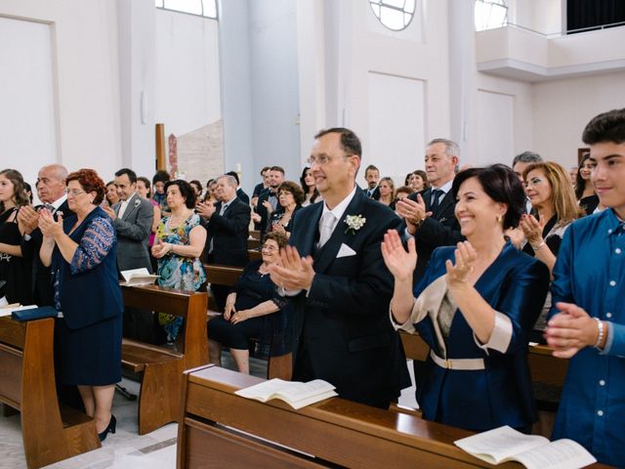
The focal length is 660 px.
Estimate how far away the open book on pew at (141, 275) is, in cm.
487.1
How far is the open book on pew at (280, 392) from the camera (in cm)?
219.5
